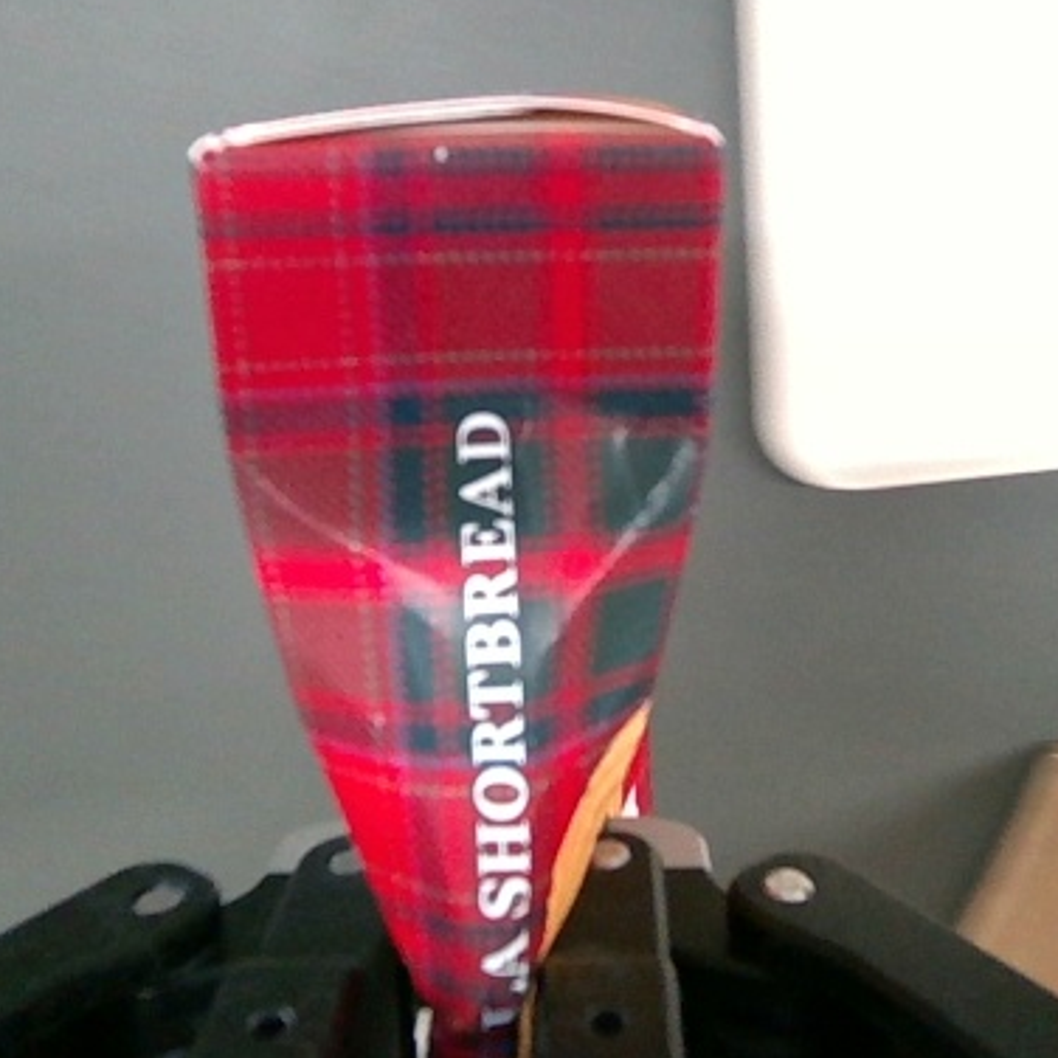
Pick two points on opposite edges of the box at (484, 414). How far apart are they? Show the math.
Physical size ≈ 7.0 cm
Opposite edges: (450, 106), (545, 956)
Apparent size = √((545 - 450)² + (956 - 106)²) = 855 px
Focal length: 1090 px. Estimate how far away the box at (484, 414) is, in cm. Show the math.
Depth = focal length × physical size / apparent size = 1090 × 7.0 / 855 = 8.9 cm
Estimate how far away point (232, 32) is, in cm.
40.2
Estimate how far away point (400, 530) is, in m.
0.083
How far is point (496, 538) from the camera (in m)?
0.084
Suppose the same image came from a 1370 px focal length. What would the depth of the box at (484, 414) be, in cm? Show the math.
Depth = focal length × physical size / apparent size = 1370 × 7.0 / 855 = 11.2 cm
